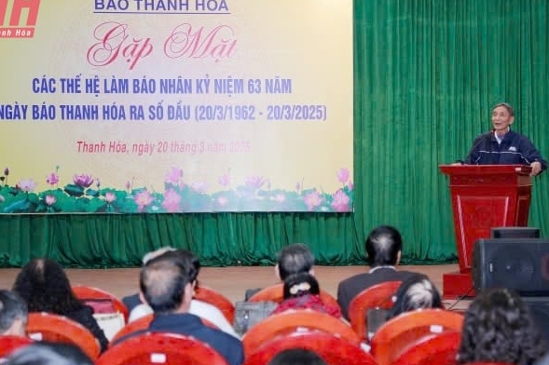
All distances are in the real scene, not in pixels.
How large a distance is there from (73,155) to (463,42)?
405 cm

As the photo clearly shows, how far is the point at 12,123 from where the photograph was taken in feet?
31.8

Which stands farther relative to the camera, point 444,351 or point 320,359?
point 444,351

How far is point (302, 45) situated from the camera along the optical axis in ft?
31.8

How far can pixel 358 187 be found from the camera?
10.1m

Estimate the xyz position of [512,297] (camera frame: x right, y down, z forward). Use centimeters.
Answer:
(68, 33, 282)

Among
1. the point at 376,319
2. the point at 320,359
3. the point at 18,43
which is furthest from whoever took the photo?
the point at 18,43

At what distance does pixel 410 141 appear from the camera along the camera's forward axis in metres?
10.1

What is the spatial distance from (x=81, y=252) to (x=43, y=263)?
5981mm

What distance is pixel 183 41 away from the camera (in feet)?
31.9

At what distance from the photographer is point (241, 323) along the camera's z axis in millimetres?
4271

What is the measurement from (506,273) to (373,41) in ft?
17.5

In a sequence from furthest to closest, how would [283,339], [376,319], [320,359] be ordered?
[376,319] → [283,339] → [320,359]

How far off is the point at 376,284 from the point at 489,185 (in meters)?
2.32

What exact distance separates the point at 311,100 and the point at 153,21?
1.71 m

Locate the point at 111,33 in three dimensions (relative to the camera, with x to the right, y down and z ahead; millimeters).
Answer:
(-1577, -1447, 9715)

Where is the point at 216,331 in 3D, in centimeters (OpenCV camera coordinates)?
(-19, 49, 323)

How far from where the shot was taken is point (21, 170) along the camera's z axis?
9.67 meters

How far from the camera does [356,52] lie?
10.1 metres

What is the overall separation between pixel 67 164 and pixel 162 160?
0.91 meters

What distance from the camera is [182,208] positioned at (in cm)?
976

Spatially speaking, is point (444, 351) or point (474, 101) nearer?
point (444, 351)

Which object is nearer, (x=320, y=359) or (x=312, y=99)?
(x=320, y=359)
